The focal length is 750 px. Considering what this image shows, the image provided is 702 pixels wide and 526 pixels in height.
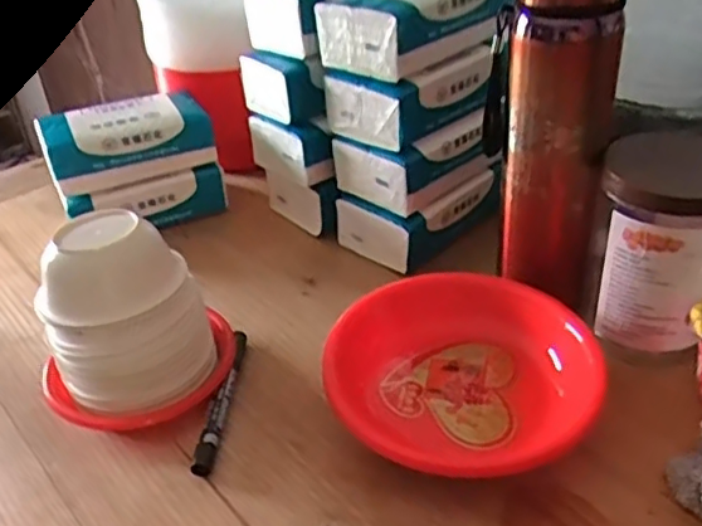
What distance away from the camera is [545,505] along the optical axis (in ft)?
1.564

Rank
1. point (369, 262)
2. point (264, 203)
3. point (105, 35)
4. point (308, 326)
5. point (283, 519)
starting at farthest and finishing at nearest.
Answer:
point (105, 35) > point (264, 203) > point (369, 262) > point (308, 326) > point (283, 519)

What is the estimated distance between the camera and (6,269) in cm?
72.9

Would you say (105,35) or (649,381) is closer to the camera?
(649,381)

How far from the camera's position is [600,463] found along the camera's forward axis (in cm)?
50.1

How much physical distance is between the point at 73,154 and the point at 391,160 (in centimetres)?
29.9

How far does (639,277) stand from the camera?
1.740ft

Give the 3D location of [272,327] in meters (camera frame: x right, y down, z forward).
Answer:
(-0.066, 0.055, 0.633)

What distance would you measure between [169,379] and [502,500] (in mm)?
250

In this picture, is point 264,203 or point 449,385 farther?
point 264,203

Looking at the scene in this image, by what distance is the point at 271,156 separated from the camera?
732 mm

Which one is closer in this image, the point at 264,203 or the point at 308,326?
the point at 308,326

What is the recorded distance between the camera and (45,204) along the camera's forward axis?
2.728ft

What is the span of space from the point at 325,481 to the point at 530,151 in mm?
277

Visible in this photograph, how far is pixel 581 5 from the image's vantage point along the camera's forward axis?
50.2cm

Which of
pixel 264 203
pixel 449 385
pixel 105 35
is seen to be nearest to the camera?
pixel 449 385

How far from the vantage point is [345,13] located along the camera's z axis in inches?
23.69

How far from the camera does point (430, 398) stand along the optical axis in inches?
21.34

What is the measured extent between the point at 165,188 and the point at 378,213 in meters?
0.229

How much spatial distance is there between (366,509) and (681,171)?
1.001 feet

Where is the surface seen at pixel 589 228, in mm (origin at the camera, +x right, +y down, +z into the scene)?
(184, -27, 580)

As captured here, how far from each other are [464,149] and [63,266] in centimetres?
33.6

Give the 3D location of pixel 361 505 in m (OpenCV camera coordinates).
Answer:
(0.007, 0.158, 0.490)
